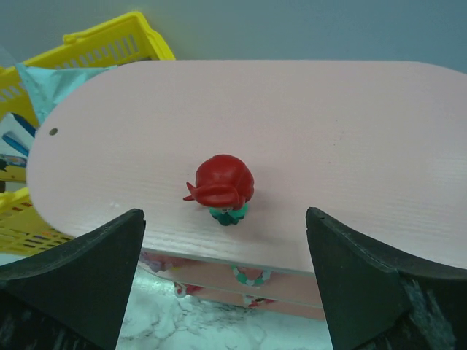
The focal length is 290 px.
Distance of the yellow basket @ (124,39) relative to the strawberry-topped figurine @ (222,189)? 57.1cm.
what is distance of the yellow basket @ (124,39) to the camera 58.8cm.
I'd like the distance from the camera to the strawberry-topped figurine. 15.0cm.
